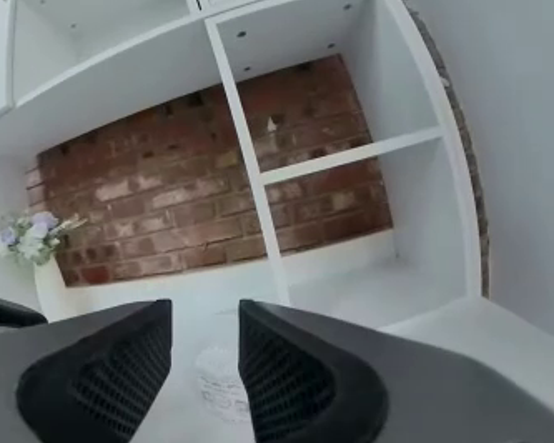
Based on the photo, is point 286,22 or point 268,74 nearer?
point 286,22

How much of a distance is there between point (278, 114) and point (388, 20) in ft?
1.130

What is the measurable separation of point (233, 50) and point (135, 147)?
1.320ft

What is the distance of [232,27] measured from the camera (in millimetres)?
310

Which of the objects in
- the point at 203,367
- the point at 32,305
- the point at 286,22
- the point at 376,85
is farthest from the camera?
the point at 32,305

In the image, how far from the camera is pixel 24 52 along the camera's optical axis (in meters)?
0.280

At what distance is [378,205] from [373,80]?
1.037 ft

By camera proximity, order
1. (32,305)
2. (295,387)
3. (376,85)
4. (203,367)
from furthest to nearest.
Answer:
(32,305)
(376,85)
(203,367)
(295,387)

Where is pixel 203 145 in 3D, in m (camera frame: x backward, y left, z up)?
(-0.609, 0.184, 0.195)

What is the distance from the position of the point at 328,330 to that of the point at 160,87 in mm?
544

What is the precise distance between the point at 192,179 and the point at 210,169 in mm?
56

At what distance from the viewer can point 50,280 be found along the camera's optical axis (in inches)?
18.17

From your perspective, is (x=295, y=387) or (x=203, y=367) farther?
(x=203, y=367)

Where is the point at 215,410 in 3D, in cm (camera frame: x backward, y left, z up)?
(-25.1, 5.5, -21.4)

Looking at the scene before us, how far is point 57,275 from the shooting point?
482 mm

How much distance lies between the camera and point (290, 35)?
385 mm

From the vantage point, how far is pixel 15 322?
0.147 metres

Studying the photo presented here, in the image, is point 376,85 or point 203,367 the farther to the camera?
point 376,85

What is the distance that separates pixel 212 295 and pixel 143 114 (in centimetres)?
52.1

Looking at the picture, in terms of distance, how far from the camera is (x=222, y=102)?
1.956 ft

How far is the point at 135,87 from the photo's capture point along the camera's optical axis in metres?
0.403

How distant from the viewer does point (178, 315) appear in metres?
0.565

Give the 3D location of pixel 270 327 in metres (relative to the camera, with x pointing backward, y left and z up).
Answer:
(-0.093, 0.001, -0.039)
